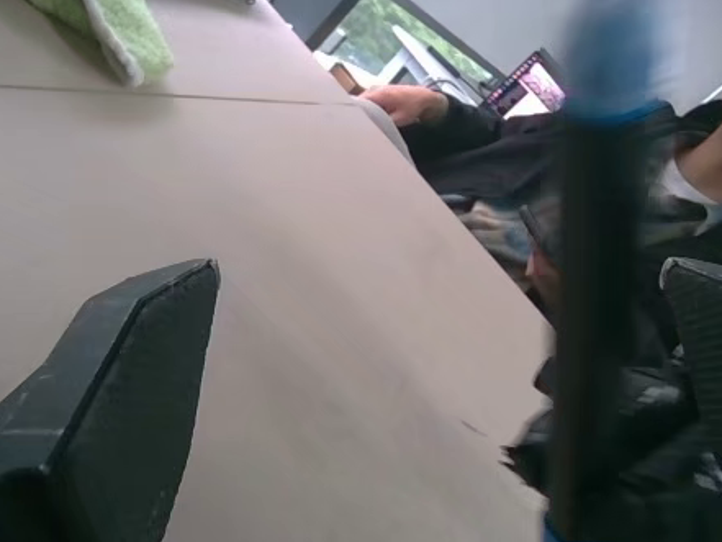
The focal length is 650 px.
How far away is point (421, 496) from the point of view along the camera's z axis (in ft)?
0.953

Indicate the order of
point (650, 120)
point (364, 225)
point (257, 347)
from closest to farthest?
point (650, 120) < point (257, 347) < point (364, 225)

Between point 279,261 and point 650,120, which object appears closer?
point 650,120

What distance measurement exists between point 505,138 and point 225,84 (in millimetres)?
576

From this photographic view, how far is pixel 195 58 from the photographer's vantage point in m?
0.442

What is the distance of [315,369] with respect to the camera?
299mm

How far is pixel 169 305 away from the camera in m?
0.081

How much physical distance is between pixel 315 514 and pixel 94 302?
18.2cm

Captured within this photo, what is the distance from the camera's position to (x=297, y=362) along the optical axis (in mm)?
292

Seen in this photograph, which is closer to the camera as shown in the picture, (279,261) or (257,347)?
(257,347)

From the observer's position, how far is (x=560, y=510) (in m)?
0.122

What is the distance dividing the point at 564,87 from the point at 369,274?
1.030 feet

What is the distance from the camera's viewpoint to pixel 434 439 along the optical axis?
329 mm

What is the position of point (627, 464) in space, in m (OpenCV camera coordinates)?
(0.051, 0.037, 0.123)

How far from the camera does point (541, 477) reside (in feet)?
0.427

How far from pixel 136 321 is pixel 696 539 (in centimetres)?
10.7

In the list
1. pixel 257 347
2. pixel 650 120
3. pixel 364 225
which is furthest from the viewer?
pixel 364 225

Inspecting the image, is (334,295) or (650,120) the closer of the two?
(650,120)

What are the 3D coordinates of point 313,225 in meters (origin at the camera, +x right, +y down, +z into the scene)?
(-0.029, -0.028, 0.399)

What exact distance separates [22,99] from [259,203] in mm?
130

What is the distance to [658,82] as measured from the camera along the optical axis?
90 mm

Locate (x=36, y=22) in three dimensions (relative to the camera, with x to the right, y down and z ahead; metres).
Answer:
(-0.166, -0.128, 0.330)

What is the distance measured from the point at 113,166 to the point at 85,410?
25.6 cm
